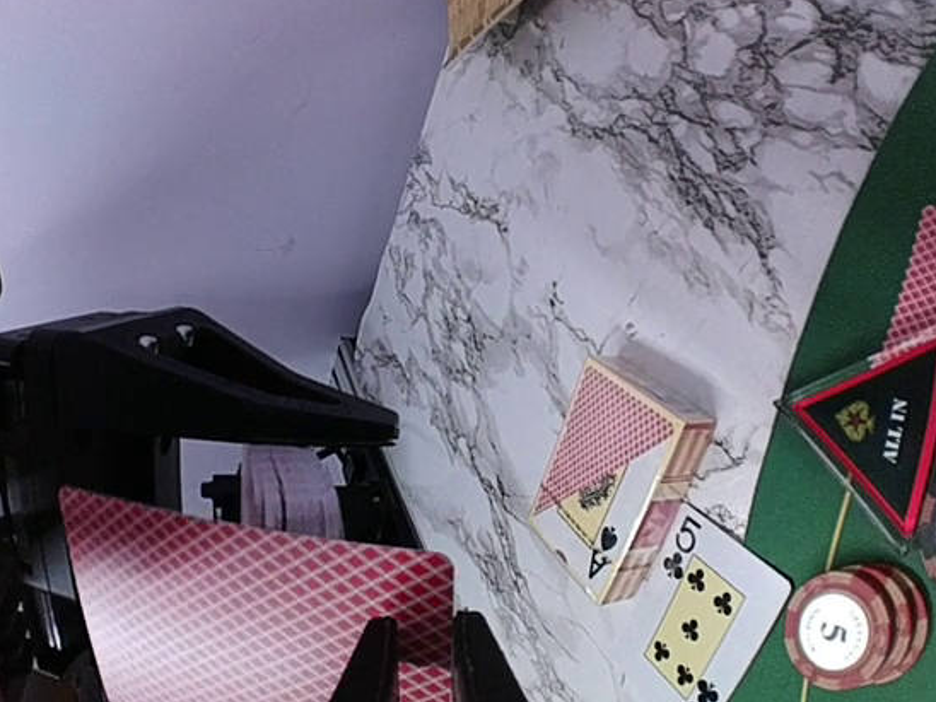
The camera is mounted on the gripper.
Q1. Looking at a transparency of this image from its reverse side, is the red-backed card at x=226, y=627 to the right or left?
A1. right

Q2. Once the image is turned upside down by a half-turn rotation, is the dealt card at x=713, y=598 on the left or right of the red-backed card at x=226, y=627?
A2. left

